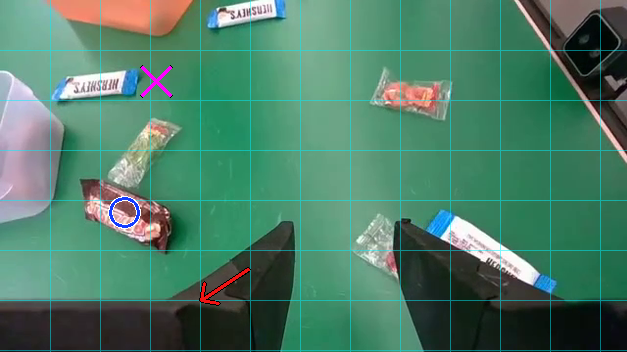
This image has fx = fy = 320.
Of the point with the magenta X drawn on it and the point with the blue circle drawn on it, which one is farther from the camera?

The point with the magenta X drawn on it is farther.

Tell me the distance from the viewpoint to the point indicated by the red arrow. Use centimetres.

Roughly 5.7 centimeters from the viewpoint.

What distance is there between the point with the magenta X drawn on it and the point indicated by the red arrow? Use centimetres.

Looks like 36.0 centimeters.

